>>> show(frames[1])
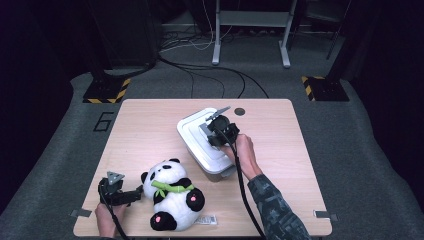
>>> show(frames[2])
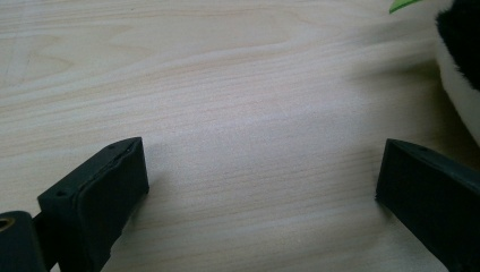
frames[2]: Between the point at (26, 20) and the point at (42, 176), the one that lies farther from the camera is the point at (26, 20).
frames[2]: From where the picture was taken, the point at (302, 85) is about 12.2 centimeters away.
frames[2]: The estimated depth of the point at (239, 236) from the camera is 9.3 centimeters.
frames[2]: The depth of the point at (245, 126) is 11.2 centimeters.
